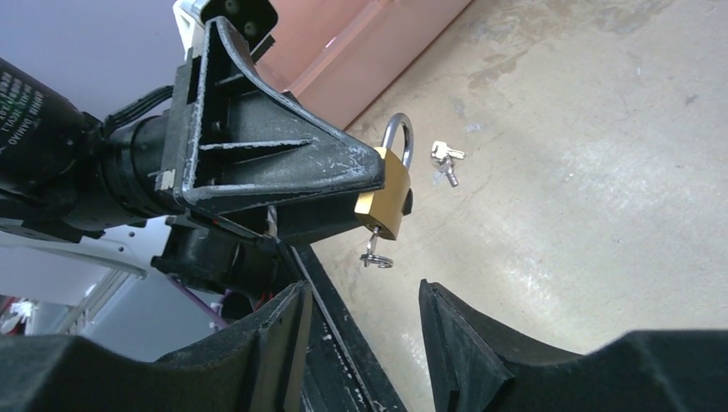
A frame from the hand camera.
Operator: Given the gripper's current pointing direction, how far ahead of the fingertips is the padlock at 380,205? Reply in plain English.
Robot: In the pointing direction, the distance still to close between the jaws and the padlock at 380,205 is 26 mm.
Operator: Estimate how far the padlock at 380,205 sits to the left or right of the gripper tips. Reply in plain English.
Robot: To be in line with the padlock at 380,205, the fingertips should slide 6 mm right.
